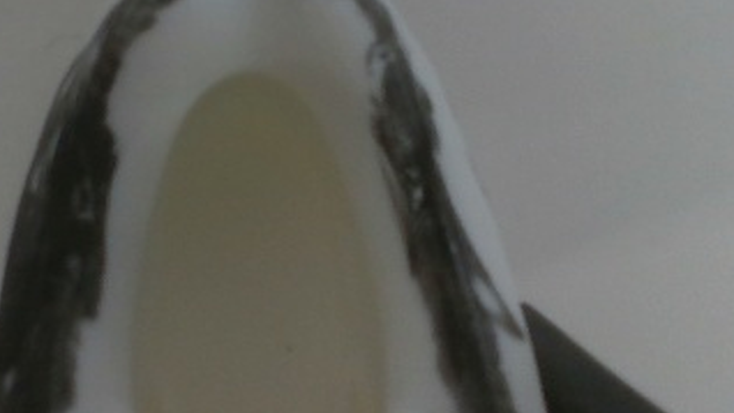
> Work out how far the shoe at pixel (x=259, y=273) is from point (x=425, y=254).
It comes to 2.0 cm.
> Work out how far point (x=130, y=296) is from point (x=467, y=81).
It comes to 7.7 cm.
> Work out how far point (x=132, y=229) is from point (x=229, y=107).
It comes to 2.5 cm.
